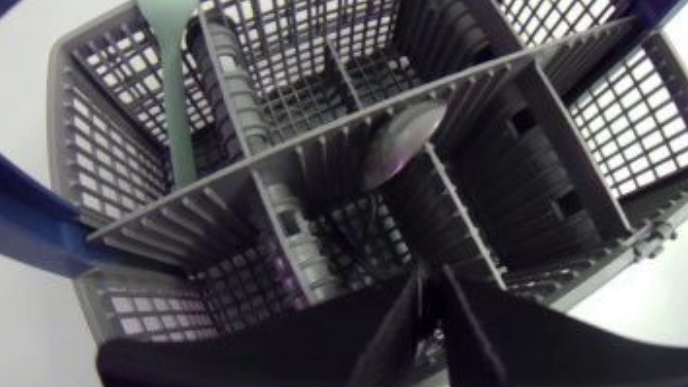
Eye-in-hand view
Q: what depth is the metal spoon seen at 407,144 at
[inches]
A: 5.0 inches
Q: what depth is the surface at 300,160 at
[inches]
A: 5.2 inches
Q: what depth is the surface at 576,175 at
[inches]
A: 5.4 inches
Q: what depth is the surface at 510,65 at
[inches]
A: 5.2 inches
